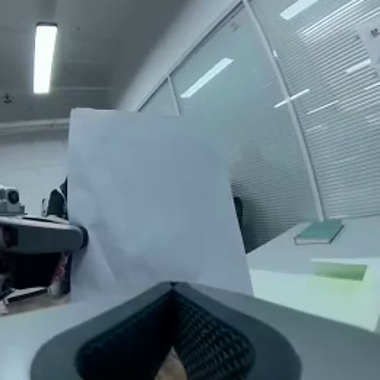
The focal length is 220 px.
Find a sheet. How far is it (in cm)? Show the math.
Pixel: (145, 196)
Endpoints: (67, 204), (231, 199)
Apparent size = √((231 − 67)² + (204 − 199)²) = 164 px
Physical size ≈ 19.2 cm
Depth = focal length × physical size / apparent size = 220 × 19.2 / 164 = 25.8 cm
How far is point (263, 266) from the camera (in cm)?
83.8
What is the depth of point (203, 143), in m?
0.28
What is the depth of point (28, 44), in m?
2.61
